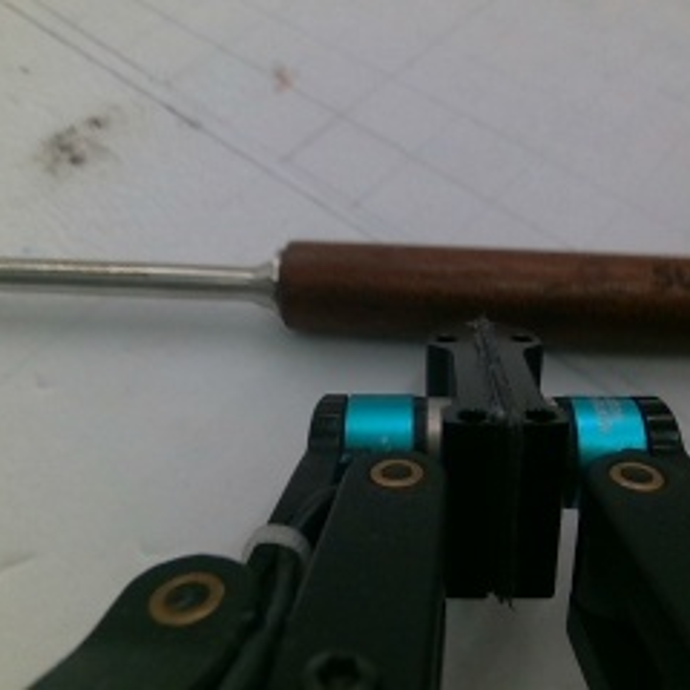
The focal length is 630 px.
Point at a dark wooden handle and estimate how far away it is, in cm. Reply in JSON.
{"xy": [596, 300], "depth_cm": 11.7}
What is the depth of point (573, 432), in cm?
7.9
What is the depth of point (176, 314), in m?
0.130
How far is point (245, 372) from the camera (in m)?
0.122
